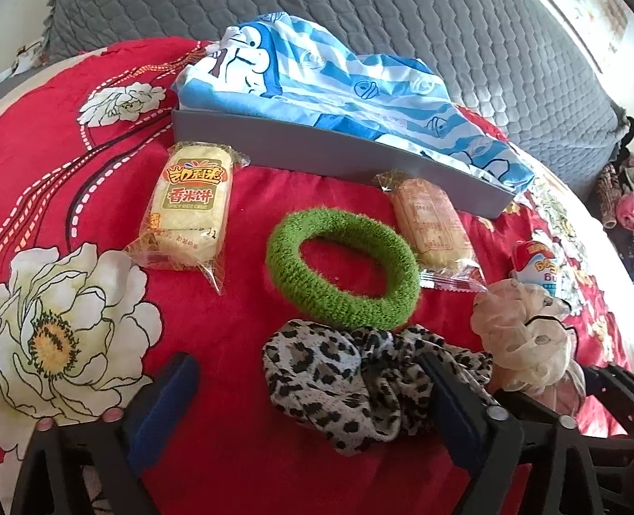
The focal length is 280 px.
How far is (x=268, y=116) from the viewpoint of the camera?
162 mm

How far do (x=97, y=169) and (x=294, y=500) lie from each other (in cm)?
21.9

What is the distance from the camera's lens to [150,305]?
0.367ft

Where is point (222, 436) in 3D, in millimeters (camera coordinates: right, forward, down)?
(-36, 87, 68)

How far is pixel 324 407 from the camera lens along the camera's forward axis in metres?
0.082

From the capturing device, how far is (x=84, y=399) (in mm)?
78

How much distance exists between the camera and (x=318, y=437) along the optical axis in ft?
0.314

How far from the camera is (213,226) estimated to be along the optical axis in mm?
123

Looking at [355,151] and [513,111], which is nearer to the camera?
[355,151]

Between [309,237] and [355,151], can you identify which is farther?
[355,151]

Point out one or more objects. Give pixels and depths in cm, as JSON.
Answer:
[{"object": "leopard-print fabric scrunchie", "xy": [358, 387], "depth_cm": 9.2}]

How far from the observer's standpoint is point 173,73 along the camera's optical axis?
24.3cm

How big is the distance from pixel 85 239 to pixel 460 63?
0.800m

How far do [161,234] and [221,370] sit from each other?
66 mm

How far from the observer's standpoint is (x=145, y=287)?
11.6 centimetres

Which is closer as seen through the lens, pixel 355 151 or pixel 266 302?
pixel 266 302

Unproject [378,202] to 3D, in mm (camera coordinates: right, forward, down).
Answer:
(43, 193, -39)
